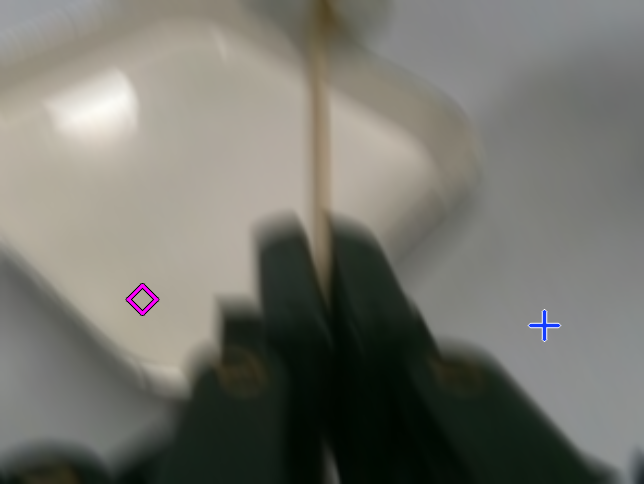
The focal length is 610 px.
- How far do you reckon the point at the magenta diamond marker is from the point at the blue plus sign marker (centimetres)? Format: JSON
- {"answer_cm": 11.9}
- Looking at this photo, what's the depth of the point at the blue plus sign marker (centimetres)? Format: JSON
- {"answer_cm": 19.2}
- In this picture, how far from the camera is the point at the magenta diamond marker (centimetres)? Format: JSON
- {"answer_cm": 16.8}
